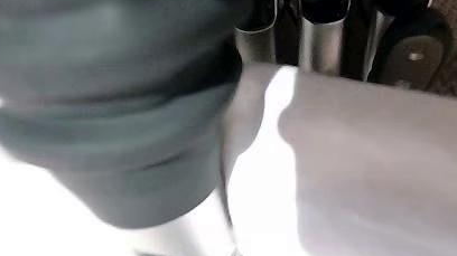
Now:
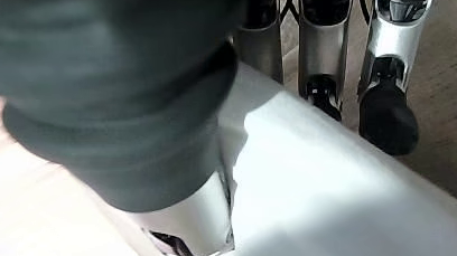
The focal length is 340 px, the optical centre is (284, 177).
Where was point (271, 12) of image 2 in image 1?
on the gripper
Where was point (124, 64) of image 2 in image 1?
on the gripper
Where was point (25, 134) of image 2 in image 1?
on the gripper
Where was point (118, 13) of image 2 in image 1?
on the gripper
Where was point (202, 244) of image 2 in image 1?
on the gripper
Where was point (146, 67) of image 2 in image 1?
on the gripper
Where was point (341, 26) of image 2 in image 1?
on the gripper
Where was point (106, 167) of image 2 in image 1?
on the gripper
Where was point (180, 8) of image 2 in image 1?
on the gripper
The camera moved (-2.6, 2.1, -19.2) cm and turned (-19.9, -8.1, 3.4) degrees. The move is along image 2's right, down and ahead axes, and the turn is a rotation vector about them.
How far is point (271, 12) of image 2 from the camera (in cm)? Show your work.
Same point in image 1: it moves with the camera, so can't triangulate
Depth ≈ 11.3 cm
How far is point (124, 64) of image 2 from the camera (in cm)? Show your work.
Same point in image 1: it moves with the camera, so can't triangulate
Depth ≈ 5.4 cm
